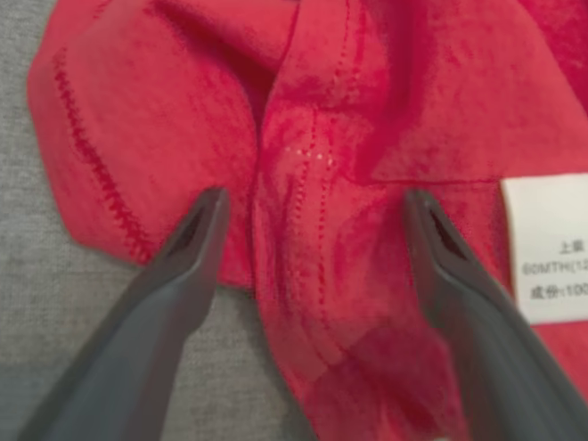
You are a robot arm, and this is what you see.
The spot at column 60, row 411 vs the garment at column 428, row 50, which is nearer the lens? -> The spot at column 60, row 411
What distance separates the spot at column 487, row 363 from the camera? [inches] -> 2.7 inches
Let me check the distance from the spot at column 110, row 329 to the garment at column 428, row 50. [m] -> 0.091 meters
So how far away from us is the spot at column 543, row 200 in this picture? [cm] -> 10.0 centimeters
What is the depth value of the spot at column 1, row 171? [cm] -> 9.6 centimeters
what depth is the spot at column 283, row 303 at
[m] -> 0.107 meters
